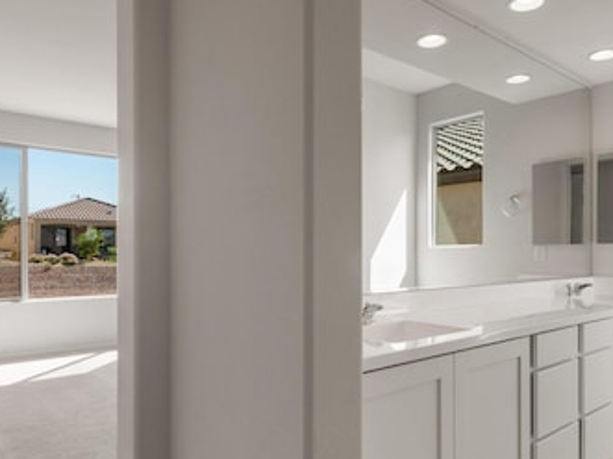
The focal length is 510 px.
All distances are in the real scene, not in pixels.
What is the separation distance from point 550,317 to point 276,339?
1.50m

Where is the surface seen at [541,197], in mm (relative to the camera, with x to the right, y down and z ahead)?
(1564, -208, 3318)

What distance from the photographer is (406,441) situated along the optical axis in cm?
145

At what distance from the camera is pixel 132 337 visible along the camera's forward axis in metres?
1.56

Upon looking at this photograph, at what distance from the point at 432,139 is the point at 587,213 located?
1.65 meters

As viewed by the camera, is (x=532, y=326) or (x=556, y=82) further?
(x=556, y=82)

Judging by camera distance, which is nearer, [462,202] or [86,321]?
[462,202]

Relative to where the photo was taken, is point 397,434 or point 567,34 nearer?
point 397,434

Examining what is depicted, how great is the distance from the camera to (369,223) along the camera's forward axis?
95.6 inches

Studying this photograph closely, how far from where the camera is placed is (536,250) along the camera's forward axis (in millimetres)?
3264

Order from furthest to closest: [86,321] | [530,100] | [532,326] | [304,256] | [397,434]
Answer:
[86,321] > [530,100] > [532,326] > [397,434] > [304,256]

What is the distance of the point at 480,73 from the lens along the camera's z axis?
2.92 m

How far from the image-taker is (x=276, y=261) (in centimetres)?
116

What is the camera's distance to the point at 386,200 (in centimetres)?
251

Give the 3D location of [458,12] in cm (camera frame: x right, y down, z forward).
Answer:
(77, -109, 259)

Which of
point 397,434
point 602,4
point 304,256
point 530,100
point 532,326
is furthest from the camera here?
point 530,100

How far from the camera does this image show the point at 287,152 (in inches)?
44.9

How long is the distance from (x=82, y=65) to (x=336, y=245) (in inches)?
158

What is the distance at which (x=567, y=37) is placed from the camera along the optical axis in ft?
9.63

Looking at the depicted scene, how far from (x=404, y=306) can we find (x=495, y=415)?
751 millimetres

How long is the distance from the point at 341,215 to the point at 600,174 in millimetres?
3292

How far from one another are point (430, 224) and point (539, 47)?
1.36 meters

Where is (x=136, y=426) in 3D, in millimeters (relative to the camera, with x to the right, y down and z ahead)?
(-516, 604, 1539)
